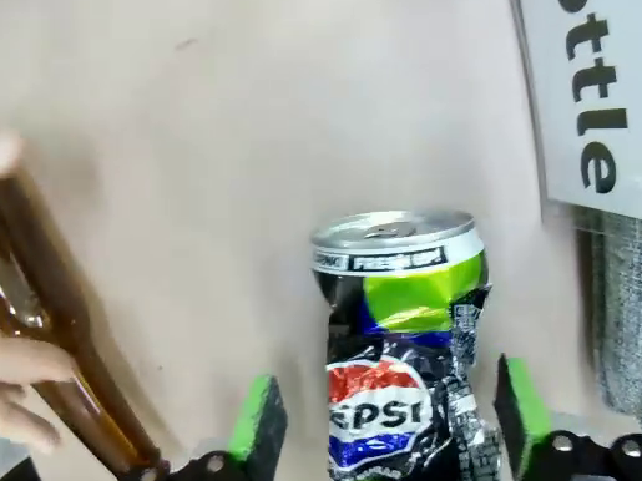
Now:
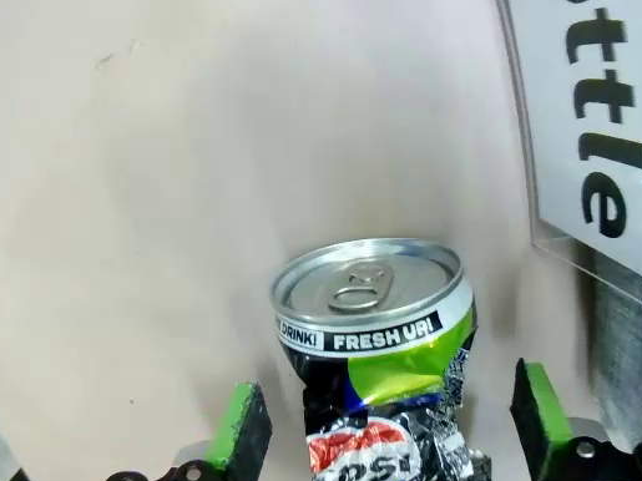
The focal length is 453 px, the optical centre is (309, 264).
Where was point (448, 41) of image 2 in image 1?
[473, 50]
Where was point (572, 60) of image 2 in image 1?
[571, 57]
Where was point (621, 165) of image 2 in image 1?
[610, 130]
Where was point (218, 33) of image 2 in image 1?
[287, 26]
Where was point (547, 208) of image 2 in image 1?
[553, 184]
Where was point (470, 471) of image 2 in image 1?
[481, 440]
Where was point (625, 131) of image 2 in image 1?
[610, 102]
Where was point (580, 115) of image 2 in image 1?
[577, 99]
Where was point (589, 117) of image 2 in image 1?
[584, 99]
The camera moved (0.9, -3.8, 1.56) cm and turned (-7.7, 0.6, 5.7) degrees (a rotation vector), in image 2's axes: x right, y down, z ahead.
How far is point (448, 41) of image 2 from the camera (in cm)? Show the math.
Same point in image 1: (473, 50)
Lens distortion: too large to triangulate
Depth ≈ 12.4 cm
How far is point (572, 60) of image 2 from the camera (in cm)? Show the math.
Same point in image 1: (571, 57)
Lens distortion: too large to triangulate
Depth ≈ 9.1 cm
